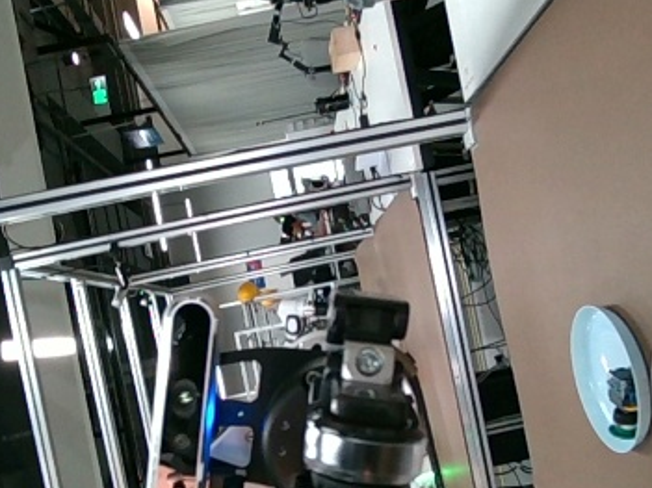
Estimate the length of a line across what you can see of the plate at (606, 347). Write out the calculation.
Physical size: about 17.5 cm
Opposite edges: (597, 307), (626, 451)
Size in the image = sqrt((626 - 597)^2 + (451 - 307)^2) = 147 px
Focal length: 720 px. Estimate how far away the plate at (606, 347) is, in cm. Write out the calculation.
Depth = focal length * physical size / size in the image = 720 * 17.5 / 147 = 85.7 cm
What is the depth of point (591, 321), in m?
0.89
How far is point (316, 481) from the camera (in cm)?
28.8
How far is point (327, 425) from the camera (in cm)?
28.6
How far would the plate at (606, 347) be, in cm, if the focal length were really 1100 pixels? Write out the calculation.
Depth = focal length * physical size / size in the image = 1100 * 17.5 / 147 = 131.0 cm
